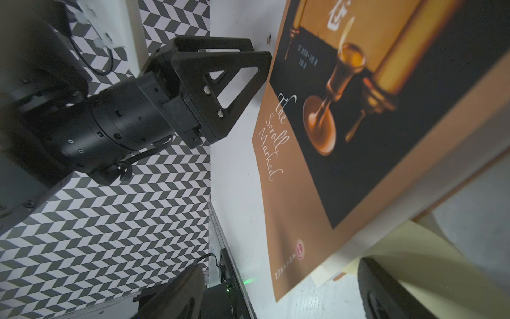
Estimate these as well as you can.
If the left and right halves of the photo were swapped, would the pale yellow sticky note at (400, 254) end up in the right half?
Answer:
No
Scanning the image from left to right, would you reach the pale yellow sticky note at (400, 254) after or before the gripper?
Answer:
After
